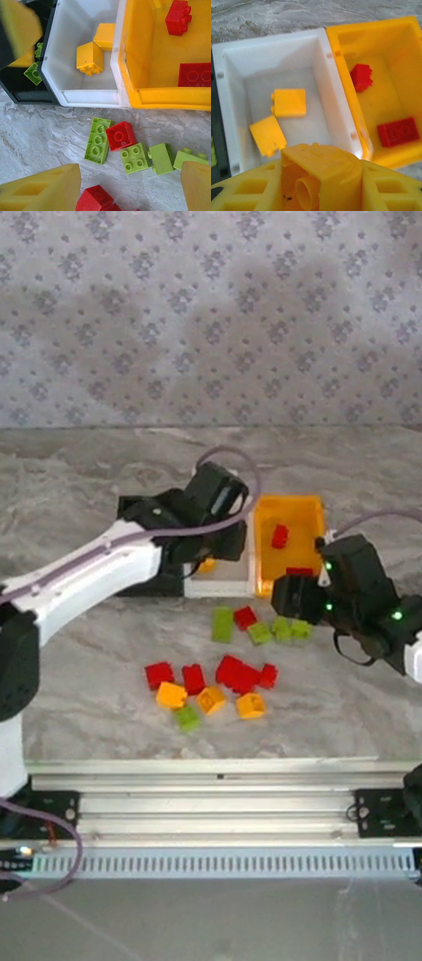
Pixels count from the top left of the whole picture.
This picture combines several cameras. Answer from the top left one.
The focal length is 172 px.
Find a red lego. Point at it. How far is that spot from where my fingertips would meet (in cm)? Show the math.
Where the fingertips would meet: pixel (130, 170), depth ≈ 9.3 cm
Red lego: pixel (120, 136), depth ≈ 23.1 cm
Ahead = object depth − fingertip depth = 23.1 − 9.3 = 13.8 cm
Right of the fingertips ≈ -1.2 cm
Down from the fingertips ≈ 0.5 cm
Straight-line distance = √(ahead² + right² + down²) = √(13.8² + (-1.2)² + 0.5²) = 13.9 cm
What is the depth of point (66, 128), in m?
0.297
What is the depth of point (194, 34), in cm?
23.7
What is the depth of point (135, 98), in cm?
20.7
